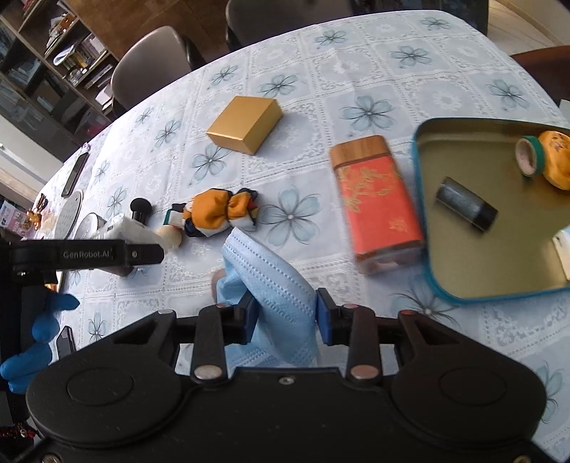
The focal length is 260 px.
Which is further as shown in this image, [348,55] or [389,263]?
[348,55]

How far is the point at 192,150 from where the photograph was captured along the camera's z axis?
44.1 centimetres

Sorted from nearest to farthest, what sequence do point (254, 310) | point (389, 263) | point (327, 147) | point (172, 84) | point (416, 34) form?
point (254, 310) → point (389, 263) → point (327, 147) → point (416, 34) → point (172, 84)

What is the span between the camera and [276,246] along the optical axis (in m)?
0.311

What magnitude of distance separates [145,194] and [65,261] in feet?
1.214

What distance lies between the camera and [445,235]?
0.246 meters

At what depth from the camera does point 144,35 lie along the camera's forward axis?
3.686ft

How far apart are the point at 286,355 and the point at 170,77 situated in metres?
1.272

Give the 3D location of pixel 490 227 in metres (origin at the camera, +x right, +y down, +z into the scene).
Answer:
(0.221, -0.005, 0.228)

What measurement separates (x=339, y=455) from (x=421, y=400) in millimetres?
22

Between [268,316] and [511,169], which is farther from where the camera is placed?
[511,169]

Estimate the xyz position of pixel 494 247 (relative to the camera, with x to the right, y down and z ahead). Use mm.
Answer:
(220, 16, 220)

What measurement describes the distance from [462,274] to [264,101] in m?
0.351

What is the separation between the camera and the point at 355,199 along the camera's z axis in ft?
0.749

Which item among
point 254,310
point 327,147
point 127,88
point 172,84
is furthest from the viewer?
point 127,88

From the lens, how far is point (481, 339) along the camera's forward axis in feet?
0.640

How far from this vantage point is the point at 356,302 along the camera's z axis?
0.841 feet

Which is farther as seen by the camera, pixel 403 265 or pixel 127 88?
pixel 127 88

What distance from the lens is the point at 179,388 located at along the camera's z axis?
4.8 centimetres

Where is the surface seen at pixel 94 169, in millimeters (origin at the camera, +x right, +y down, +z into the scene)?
(-557, -182, 604)

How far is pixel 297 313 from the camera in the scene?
12.3cm

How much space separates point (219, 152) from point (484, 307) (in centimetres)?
42.3

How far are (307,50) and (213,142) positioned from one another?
0.284 meters
